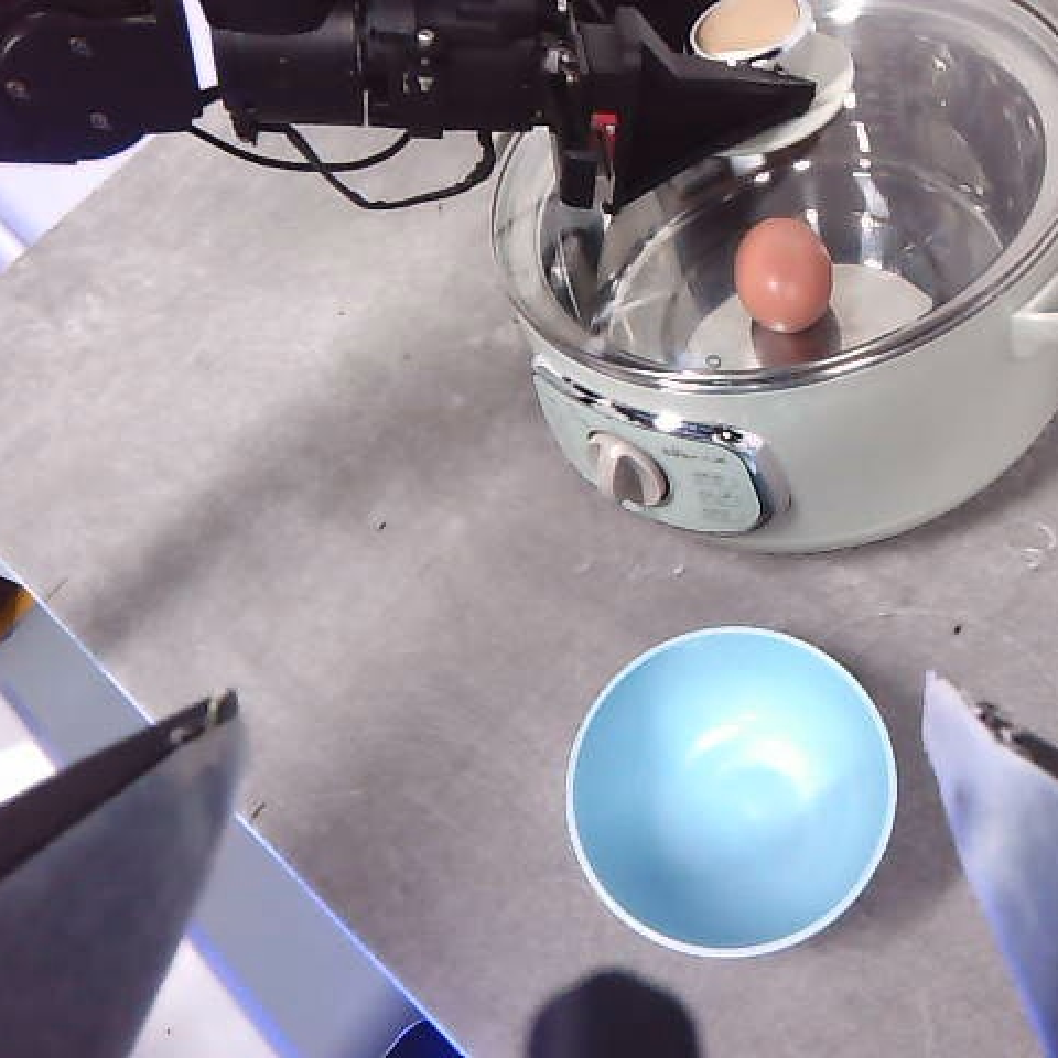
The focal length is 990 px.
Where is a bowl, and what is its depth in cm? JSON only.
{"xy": [735, 787], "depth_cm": 40.1}
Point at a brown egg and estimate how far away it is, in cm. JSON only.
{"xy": [785, 274], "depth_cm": 43.4}
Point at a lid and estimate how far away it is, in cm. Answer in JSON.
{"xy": [931, 157], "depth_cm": 45.2}
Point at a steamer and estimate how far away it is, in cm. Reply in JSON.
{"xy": [847, 474], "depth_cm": 38.1}
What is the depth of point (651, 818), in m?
0.40
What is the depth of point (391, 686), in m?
0.49
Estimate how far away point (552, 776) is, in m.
0.44
